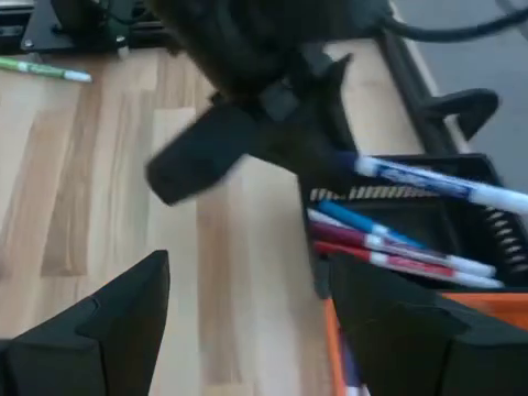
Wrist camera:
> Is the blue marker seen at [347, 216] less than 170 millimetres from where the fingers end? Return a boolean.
false
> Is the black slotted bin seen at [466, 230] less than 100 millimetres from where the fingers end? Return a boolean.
false
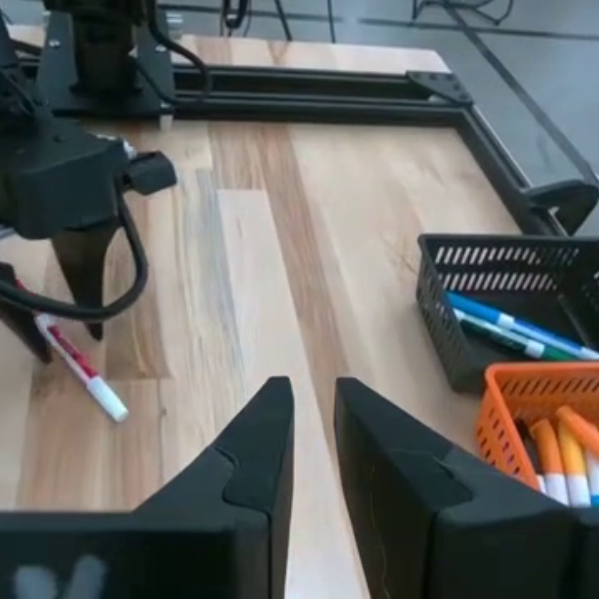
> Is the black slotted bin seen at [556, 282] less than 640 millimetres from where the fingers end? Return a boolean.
true
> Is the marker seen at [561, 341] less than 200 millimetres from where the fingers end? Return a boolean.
false
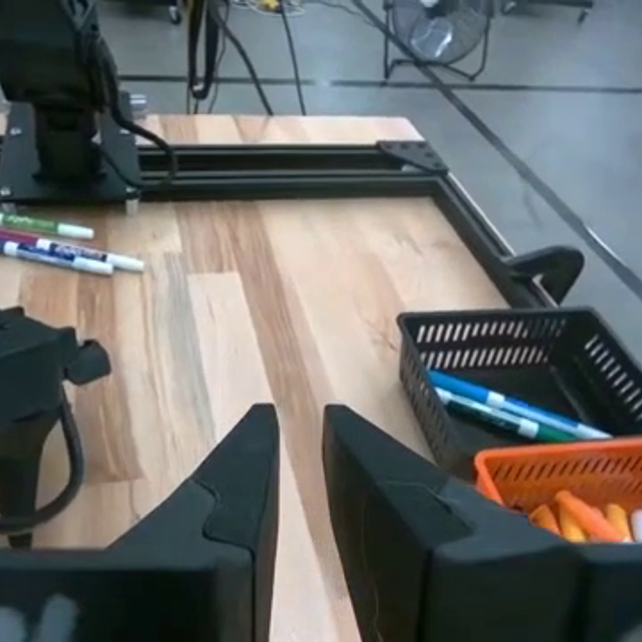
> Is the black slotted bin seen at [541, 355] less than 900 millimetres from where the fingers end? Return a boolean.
true
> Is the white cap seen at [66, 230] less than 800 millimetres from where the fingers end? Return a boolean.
true
